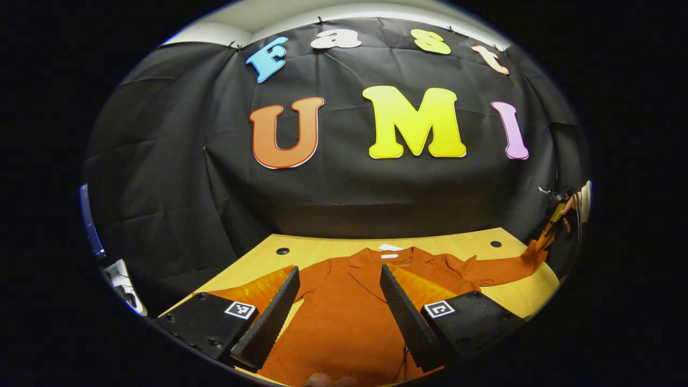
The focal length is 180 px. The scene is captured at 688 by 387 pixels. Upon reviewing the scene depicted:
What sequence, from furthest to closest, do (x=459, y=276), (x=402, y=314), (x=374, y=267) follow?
1. (x=374, y=267)
2. (x=459, y=276)
3. (x=402, y=314)

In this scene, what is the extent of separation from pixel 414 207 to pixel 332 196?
0.288m

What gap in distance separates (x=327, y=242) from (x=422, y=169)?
1.559 feet

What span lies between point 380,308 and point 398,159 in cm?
47.7

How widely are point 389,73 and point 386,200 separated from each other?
0.538m

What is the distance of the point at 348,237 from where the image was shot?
0.673 m

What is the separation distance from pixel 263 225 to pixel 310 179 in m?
0.381

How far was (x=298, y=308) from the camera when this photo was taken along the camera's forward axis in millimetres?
312

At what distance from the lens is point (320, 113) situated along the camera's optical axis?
0.526 m

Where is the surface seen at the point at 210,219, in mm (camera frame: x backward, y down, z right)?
(-618, 118, -612)

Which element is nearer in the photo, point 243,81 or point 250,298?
point 250,298

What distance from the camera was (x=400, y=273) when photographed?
0.119m

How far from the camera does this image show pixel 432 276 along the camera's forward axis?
0.358 m

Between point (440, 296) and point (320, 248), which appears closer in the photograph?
point (440, 296)

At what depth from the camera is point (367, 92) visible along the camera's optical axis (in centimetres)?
48.2

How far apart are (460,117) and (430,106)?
12.3 cm

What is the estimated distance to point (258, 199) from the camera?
649mm

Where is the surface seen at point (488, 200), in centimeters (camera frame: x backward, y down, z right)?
(-50.4, 1.6, 58.1)

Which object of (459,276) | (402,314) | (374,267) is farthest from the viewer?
(374,267)

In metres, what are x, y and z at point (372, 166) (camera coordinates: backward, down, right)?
(-0.534, -0.112, 0.092)

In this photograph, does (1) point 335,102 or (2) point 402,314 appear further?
(1) point 335,102

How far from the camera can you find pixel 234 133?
571 millimetres

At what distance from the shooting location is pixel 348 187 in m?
0.568
